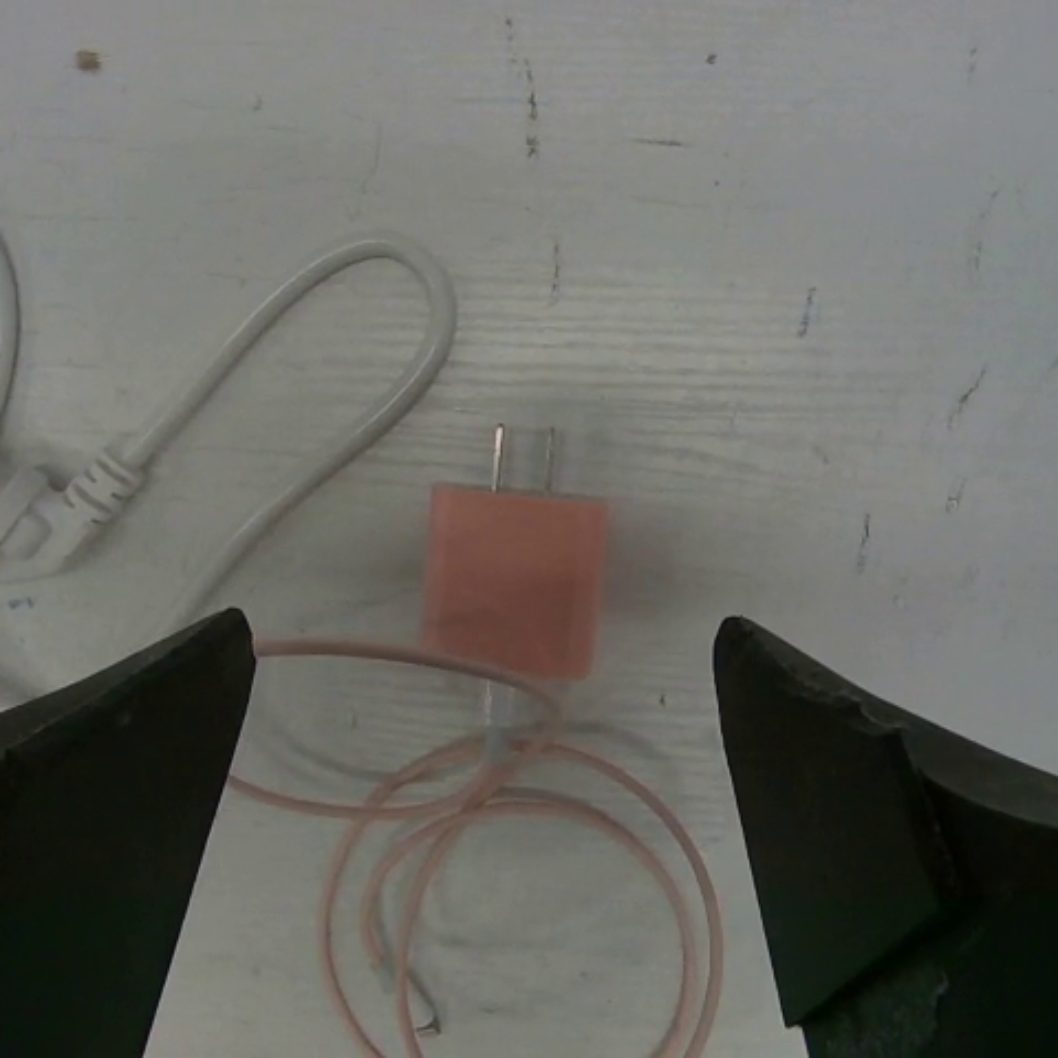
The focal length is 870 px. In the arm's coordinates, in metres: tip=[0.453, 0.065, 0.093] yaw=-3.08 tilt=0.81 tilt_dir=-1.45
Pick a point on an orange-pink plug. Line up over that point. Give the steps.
Orange-pink plug: at (512, 556)
Spot straight below the gripper: (503, 594)
Error right in the image ≈ 0.002 m
Error up in the image ≈ 0.009 m
Image right, in the arm's axes = (cos(yaw), sin(yaw)) = (cos(-3.08), sin(-3.08)) = (-0.998, -0.062)
Image up, in the arm's axes = (-sin(yaw), cos(yaw)) = (0.062, -0.998)
Move = error right × image right + error up × image up = 0.002 × (-0.998, -0.062) + 0.009 × (0.062, -0.998) = (-0.001, -0.009) m
New position = tip + move = (0.453, 0.065) + (-0.001, -0.009) = (0.452, 0.056) m
Length of the move = √((-0.001)² + (-0.009)²) = 0.009 m
Lined up already (within 0.02 m)? 0.009 < 0.02, so yes
